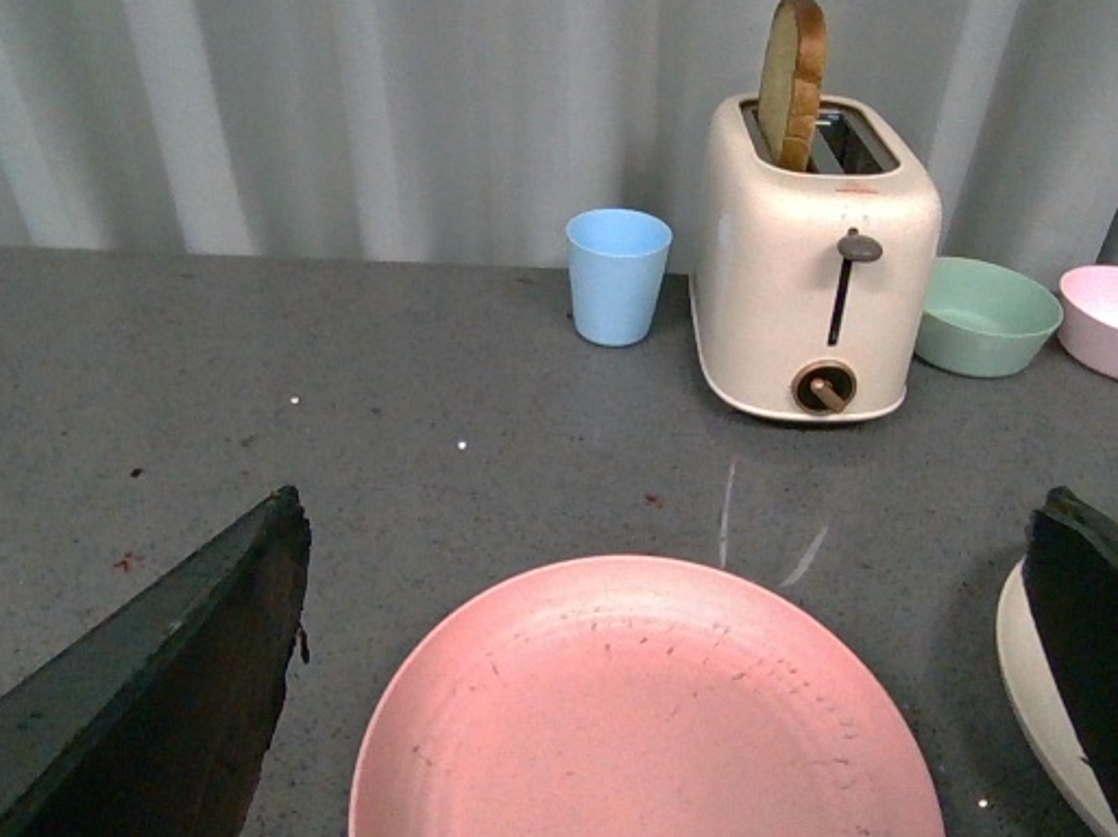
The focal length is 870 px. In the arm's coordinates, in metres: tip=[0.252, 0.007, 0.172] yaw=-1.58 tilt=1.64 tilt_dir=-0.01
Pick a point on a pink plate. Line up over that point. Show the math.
Pink plate: pixel (641, 716)
Going straight down, the gripper lands: below the image
Offset right in the image ≈ 0.024 m
Offset up in the image ≈ 0.194 m
Image right, in the arm's axes = (cos(yaw), sin(yaw)) = (cos(-1.58), sin(-1.58)) = (-0.009, -1.000)
Image up, in the arm's axes = (-sin(yaw), cos(yaw)) = (1.000, -0.009)
Move = offset right · image right + offset up · image up = 0.024 · (-0.009, -1.000) + 0.194 · (1.000, -0.009) = (0.194, -0.026) m
New position = tip + move = (0.252, 0.007) + (0.194, -0.026) = (0.446, -0.019) m
Length of the move = √(0.194² + (-0.026)²) = 0.196 m
Lined up already (within 0.02 m)? 0.196 ≥ 0.02, so no
